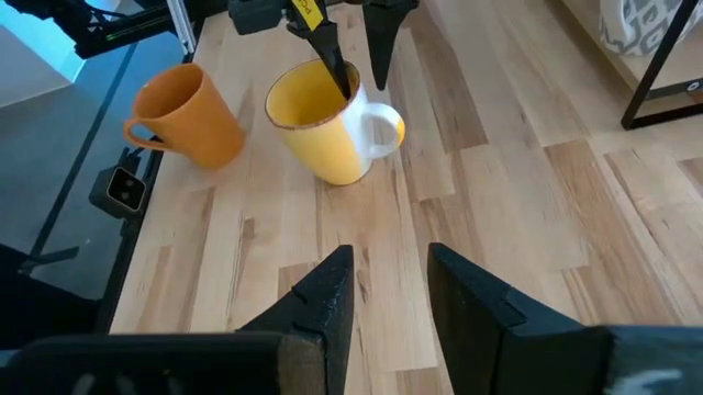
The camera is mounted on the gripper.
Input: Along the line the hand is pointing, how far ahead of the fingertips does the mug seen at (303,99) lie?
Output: Approximately 25.0cm.
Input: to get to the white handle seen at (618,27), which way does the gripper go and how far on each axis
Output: 19.7cm to the right, 8.4cm up and 21.6cm forward.
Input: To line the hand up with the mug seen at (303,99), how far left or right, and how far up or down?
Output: You'd go 6.2cm to the left and 2.5cm up.
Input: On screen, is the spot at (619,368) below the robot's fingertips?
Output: Yes.
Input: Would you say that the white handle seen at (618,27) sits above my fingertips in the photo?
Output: Yes.
